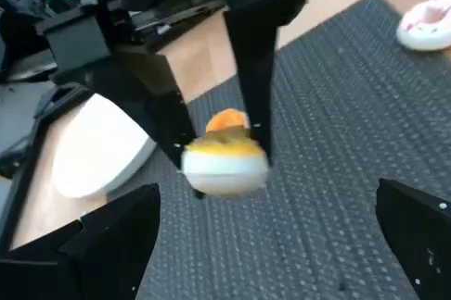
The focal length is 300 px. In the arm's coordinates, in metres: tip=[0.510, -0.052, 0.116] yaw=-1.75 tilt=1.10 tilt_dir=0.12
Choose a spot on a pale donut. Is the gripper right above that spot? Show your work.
Pale donut: at (424, 36)
Spot straight below the gripper: (347, 265)
Gap right in the image ≈ 0.097 m
Gap up in the image ≈ 0.148 m
Image right, in the arm's axes = (cos(yaw), sin(yaw)) = (cos(-1.75), sin(-1.75)) = (-0.178, -0.984)
Image up, in the arm's axes = (-sin(yaw), cos(yaw)) = (0.984, -0.178)
Move = gap right · image right + gap up · image up = 0.097 · (-0.178, -0.984) + 0.148 · (0.984, -0.178) = (0.128, -0.122) m
New position = tip + move = (0.510, -0.052) + (0.128, -0.122) = (0.638, -0.174) m
Distance to move = √(0.128² + (-0.122)²) = 0.177 m
Lined up (within 0.02 m)? 0.177 ≥ 0.02, so no
